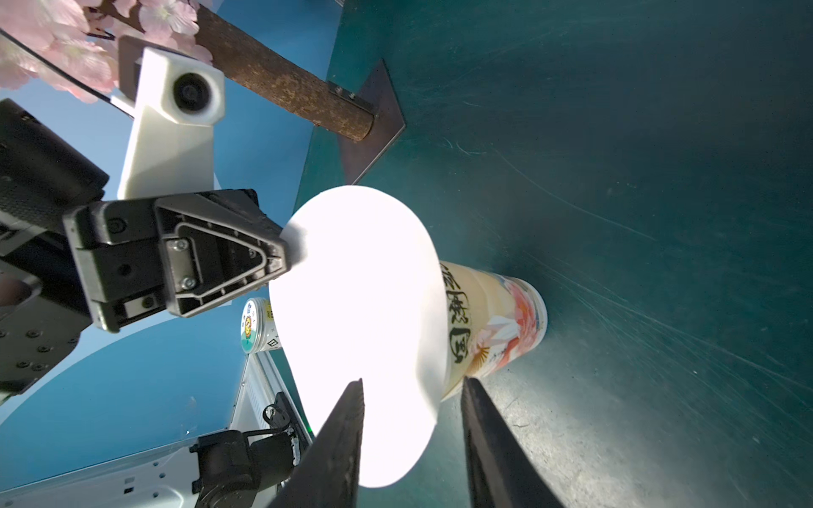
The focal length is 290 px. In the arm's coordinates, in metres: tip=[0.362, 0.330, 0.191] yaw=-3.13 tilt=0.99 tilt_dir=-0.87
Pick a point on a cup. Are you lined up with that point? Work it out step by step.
Cup: at (495, 305)
Going straight down, the gripper lands at: (429, 397)
Gap right in the picture ≈ -0.006 m (measured in the arm's xy plane; from this camera angle, the point appears right of the landing spot)
Gap up in the picture ≈ 0.033 m
Picture right, in the arm's axes = (cos(yaw), sin(yaw)) = (cos(-3.13), sin(-3.13)) = (-1.000, -0.012)
Picture up, in the arm's axes = (-sin(yaw), cos(yaw)) = (0.012, -1.000)
Move = gap right × picture right + gap up × picture up = -0.006 × (-1.000, -0.012) + 0.033 × (0.012, -1.000) = (0.006, -0.033) m
Goal = tip + move = (0.362, 0.330) + (0.006, -0.033) = (0.368, 0.297) m
Distance to move = √(0.006² + (-0.033)²) = 0.034 m
Lined up (within 0.02 m)? 0.034 ≥ 0.02, so no
